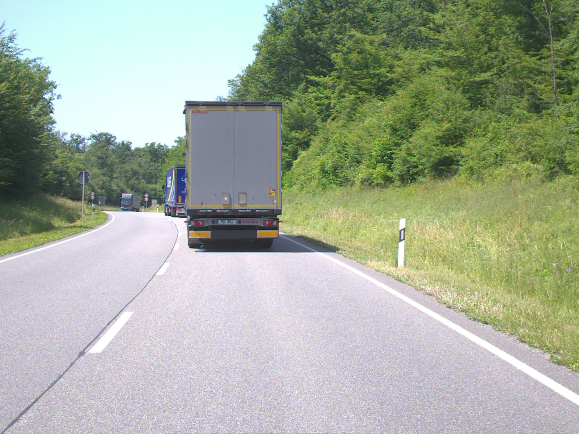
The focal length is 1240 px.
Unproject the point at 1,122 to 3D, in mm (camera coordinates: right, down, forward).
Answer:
(-14387, -4714, 61709)

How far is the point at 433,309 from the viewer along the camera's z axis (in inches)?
661

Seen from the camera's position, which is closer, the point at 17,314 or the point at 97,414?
the point at 97,414

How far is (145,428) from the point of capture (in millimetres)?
8104

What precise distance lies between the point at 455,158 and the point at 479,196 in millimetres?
14873

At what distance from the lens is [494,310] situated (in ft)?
53.5

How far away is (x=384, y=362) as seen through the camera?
37.3ft

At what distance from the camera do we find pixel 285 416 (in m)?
8.48

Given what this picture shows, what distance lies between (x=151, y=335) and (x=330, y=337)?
192 cm

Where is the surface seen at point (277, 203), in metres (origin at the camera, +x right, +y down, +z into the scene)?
(-0.30, -0.34, 32.02)

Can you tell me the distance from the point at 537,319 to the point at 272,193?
16.9 m

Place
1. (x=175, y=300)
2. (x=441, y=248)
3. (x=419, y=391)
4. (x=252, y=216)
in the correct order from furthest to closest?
(x=252, y=216)
(x=441, y=248)
(x=175, y=300)
(x=419, y=391)

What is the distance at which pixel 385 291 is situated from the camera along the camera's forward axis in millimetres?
19739

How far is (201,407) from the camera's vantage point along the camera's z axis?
348 inches

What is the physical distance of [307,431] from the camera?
26.3 ft

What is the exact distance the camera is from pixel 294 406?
29.3ft

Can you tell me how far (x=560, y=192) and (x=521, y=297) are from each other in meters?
17.2

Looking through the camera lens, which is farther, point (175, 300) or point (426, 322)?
point (175, 300)

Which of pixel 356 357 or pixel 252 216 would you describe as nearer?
pixel 356 357

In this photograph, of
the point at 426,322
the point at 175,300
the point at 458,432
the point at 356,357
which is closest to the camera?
the point at 458,432

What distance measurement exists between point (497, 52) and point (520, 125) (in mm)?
24875

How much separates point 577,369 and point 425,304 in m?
6.36

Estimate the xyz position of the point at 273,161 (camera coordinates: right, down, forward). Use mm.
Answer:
(-427, -1423, 31920)
